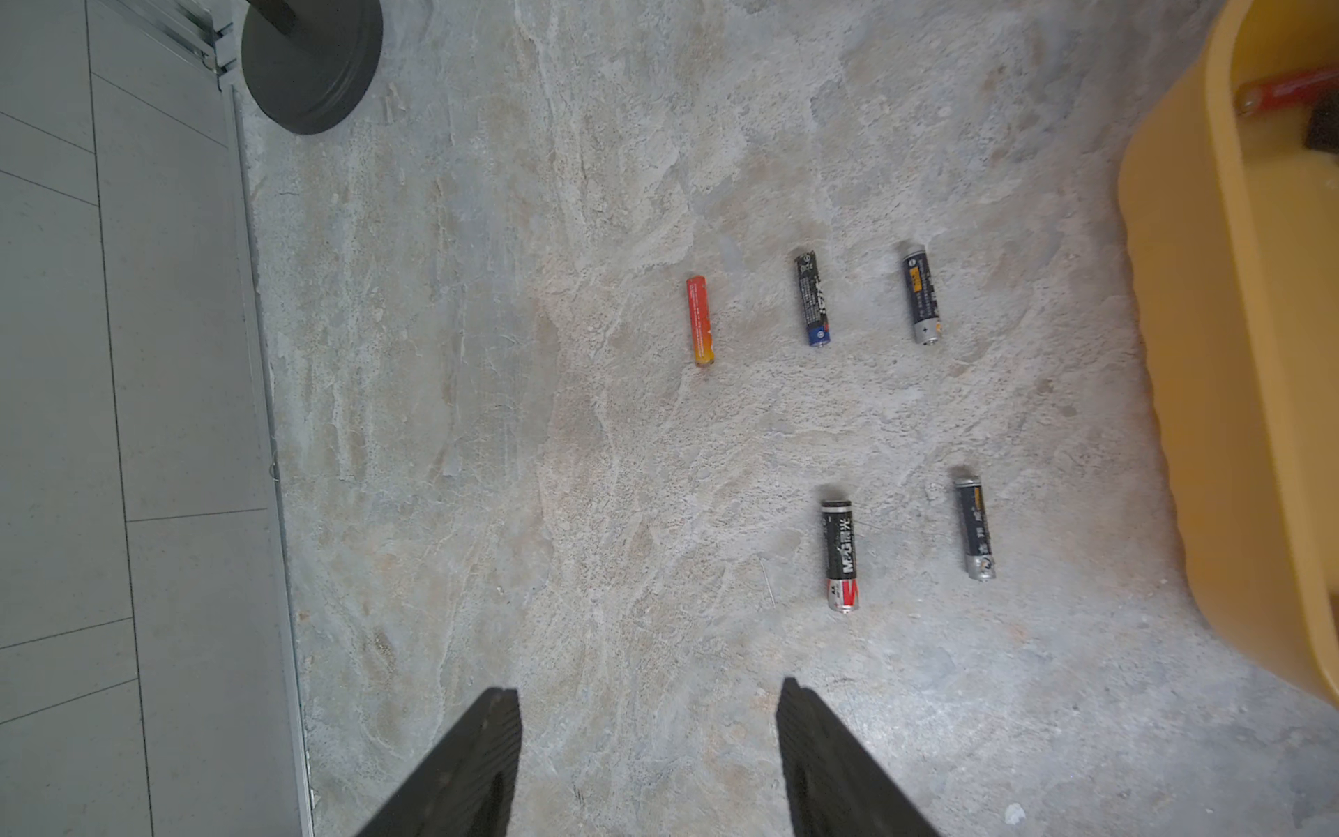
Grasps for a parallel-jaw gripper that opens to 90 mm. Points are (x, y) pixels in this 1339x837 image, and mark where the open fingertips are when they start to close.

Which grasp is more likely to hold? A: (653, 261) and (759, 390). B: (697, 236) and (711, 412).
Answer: B

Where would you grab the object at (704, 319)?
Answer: [[690, 257], [711, 392]]

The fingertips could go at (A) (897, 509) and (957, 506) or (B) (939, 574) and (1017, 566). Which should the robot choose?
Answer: B

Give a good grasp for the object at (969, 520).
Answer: [[931, 528], [1011, 522]]

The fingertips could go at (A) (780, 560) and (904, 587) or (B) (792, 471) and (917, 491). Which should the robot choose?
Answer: A

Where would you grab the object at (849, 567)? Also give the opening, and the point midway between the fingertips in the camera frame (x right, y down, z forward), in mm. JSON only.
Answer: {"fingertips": [[801, 551], [879, 550]], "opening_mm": 35, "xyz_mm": [88, 52, 223]}

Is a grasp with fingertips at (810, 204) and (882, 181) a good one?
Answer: No

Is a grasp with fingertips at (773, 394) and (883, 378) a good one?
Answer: No

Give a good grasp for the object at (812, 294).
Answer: [[789, 226], [833, 379]]

